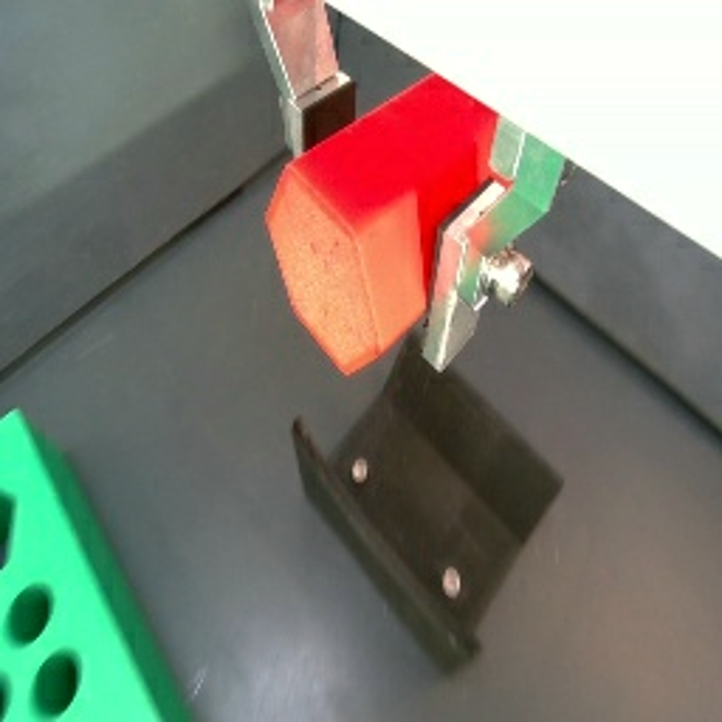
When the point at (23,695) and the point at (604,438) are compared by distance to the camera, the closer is the point at (23,695).
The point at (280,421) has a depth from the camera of 316 millimeters.
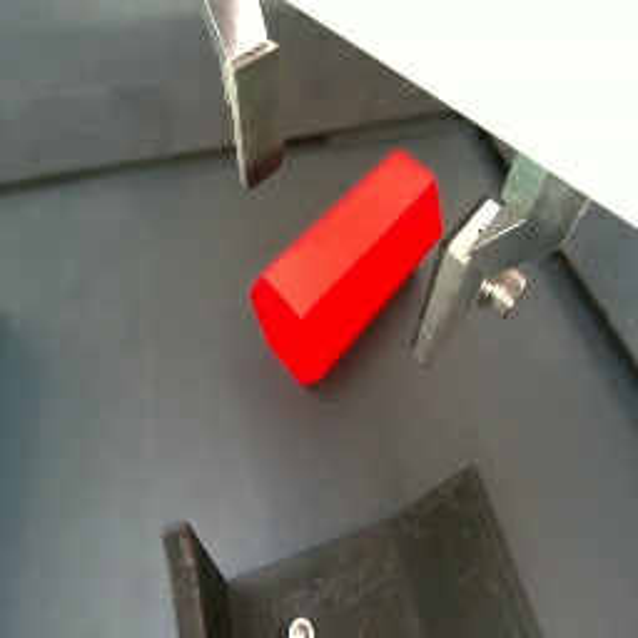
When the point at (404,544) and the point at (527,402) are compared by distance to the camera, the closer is the point at (404,544).
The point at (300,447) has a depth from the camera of 187 millimeters.
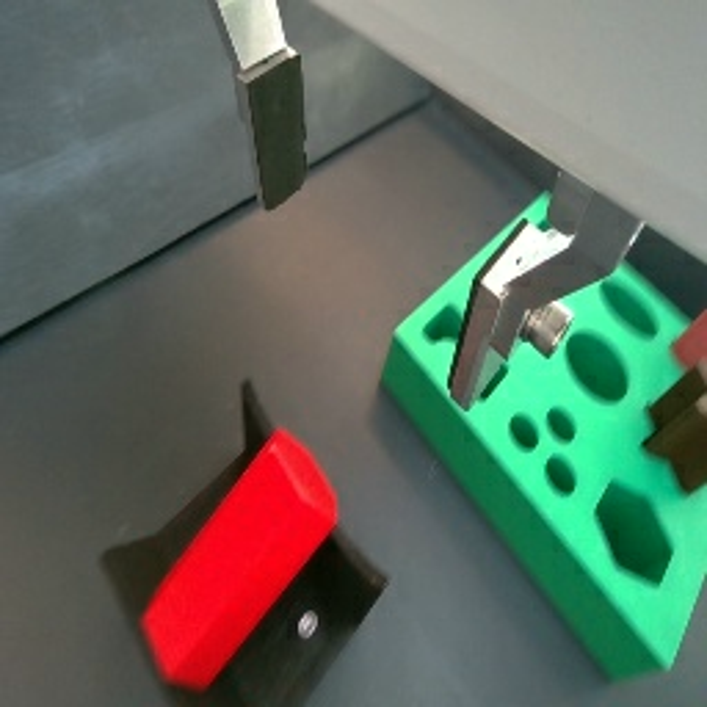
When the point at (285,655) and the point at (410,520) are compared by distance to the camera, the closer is the point at (285,655).
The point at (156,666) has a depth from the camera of 220 millimeters.
